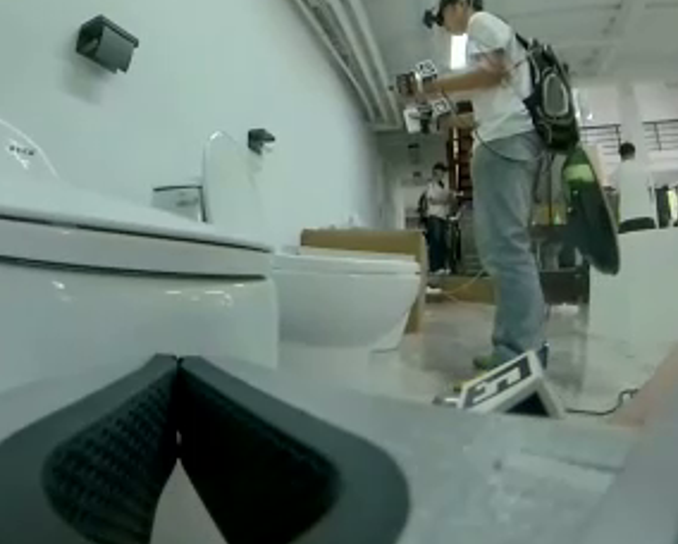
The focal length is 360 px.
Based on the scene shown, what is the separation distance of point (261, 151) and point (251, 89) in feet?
1.199

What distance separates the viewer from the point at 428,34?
3.652 metres

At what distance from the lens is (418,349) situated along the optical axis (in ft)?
6.669

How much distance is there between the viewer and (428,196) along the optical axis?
5412mm

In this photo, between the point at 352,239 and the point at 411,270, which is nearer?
the point at 411,270

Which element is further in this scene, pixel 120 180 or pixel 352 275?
pixel 120 180

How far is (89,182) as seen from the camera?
85.9 cm

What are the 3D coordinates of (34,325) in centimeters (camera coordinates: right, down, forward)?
(-10.4, 2.6, 10.0)

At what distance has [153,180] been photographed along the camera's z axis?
1138 mm

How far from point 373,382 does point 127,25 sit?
1.585 metres

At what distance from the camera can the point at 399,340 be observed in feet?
6.942

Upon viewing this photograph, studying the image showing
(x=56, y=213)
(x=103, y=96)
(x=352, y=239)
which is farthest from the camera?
(x=352, y=239)

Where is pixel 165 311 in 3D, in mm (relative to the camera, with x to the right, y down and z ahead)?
(-70, 19, 141)

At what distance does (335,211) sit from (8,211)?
3.479 meters

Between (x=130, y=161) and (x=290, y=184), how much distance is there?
1.460m

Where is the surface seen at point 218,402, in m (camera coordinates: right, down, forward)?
(-0.029, 0.035, 0.091)

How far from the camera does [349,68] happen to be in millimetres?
3725

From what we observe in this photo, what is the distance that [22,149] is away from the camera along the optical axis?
15.91 inches

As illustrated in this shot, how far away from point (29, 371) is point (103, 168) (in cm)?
105.0

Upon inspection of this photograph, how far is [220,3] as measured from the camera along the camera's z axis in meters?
1.469

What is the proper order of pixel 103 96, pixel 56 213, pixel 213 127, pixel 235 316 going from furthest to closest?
pixel 213 127
pixel 103 96
pixel 235 316
pixel 56 213

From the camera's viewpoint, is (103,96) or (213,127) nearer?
(103,96)

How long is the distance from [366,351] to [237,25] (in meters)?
1.775
